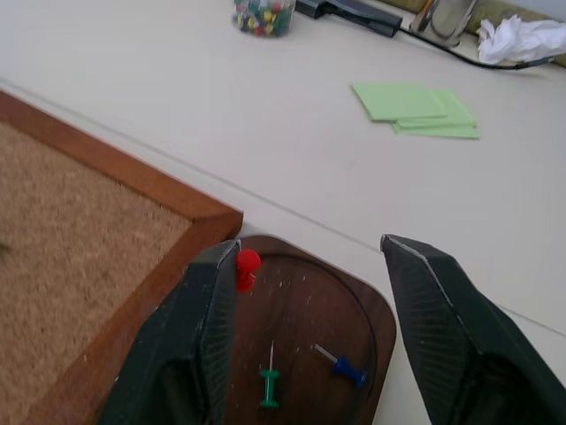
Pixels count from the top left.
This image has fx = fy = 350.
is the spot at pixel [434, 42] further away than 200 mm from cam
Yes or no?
yes
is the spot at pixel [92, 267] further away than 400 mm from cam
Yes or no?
no
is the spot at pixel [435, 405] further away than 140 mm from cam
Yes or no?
no
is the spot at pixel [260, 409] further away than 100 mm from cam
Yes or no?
yes
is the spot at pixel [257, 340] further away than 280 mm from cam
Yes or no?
no
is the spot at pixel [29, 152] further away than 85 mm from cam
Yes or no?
yes
